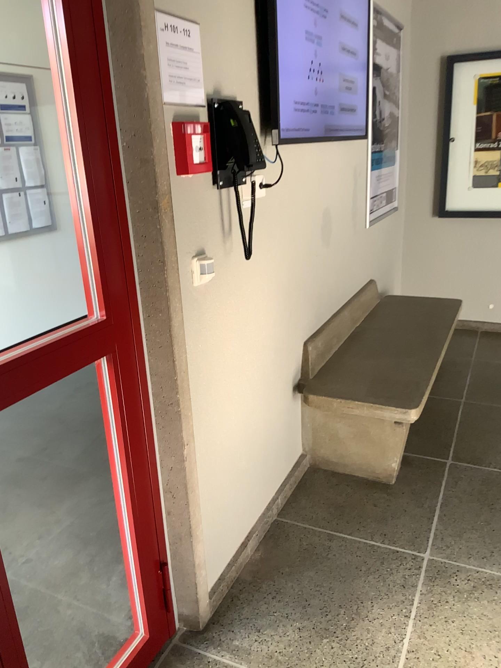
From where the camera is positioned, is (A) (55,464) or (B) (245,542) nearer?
(B) (245,542)

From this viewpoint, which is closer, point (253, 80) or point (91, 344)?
point (91, 344)

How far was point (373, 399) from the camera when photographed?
2.34 meters

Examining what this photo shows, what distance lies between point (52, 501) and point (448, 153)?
352 cm

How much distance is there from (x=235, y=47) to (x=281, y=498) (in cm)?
177

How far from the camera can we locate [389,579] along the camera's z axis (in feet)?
6.51

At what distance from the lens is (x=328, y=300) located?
293cm

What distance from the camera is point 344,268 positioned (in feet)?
10.3

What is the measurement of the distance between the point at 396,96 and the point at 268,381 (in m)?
2.53

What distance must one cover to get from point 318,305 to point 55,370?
5.71ft

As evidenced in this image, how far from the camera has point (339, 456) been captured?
8.59 ft

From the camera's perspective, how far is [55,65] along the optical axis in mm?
1209

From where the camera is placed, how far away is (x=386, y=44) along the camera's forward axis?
11.8 feet

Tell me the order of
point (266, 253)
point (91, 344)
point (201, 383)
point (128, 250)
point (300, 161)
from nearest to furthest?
point (91, 344) < point (128, 250) < point (201, 383) < point (266, 253) < point (300, 161)

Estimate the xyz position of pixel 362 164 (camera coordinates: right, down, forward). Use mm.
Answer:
(647, -976, 3250)

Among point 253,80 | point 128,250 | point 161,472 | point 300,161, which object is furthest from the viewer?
point 300,161

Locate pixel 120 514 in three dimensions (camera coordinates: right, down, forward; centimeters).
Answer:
(-36, 51, 155)

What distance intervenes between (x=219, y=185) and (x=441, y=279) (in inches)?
125

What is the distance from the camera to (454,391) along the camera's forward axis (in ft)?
11.1

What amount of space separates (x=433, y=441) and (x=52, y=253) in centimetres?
346

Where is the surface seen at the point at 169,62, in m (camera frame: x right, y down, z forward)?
(-0.21, -0.69, 1.42)

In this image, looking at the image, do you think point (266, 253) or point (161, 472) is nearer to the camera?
point (161, 472)

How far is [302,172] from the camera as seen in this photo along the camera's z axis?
7.91 ft
